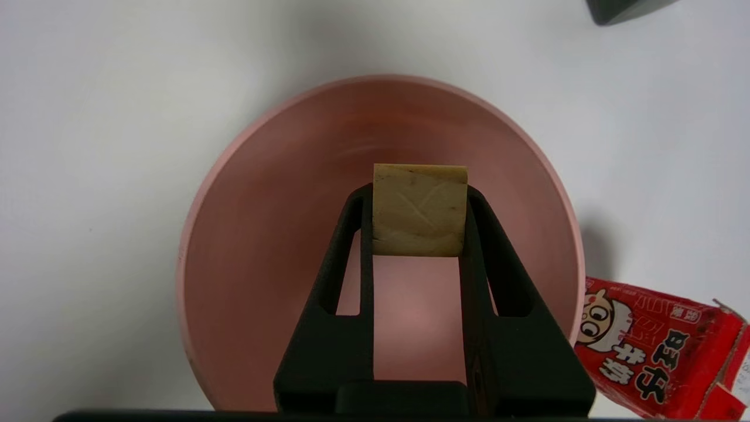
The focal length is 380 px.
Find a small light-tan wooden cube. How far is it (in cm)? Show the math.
Location: (419, 211)
Endpoints: (372, 209), (466, 212)
Size in pixels = √((466 - 372)² + (212 - 209)²) = 94 px
True size ≈ 2.7 cm
Depth = focal length · true size / size in pixels = 380 · 2.7 / 94 = 10.9 cm
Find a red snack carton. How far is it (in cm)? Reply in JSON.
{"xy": [655, 352], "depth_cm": 14.9}
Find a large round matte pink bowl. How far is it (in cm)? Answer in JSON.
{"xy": [264, 234], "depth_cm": 18.0}
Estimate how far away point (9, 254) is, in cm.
18.3
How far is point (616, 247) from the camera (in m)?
0.236
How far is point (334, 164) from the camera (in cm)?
19.0
